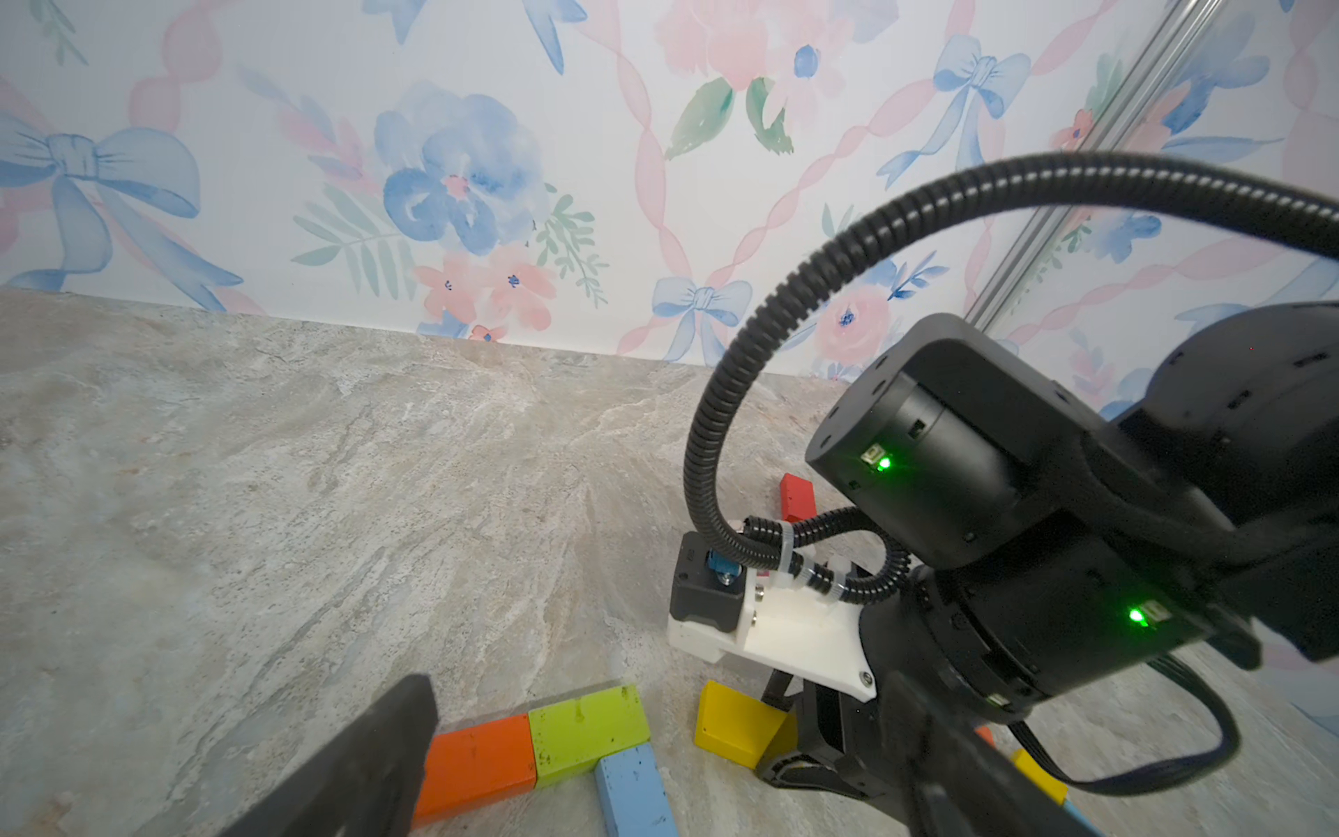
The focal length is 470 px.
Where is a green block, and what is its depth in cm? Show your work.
Location: (588, 727)
Opposite edges: (533, 750), (643, 714)
Apparent size = sqrt((643 - 533)**2 + (750 - 714)**2) = 116 px
Actual size ~ 5.7 cm
Depth = focal length * actual size / apparent size = 470 * 5.7 / 116 = 23.1 cm
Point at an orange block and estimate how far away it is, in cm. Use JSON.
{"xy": [481, 759], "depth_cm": 21.4}
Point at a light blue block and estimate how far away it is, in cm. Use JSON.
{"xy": [634, 803], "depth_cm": 21.9}
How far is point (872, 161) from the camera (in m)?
0.562
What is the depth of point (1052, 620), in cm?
14.1
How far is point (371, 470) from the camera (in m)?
0.333
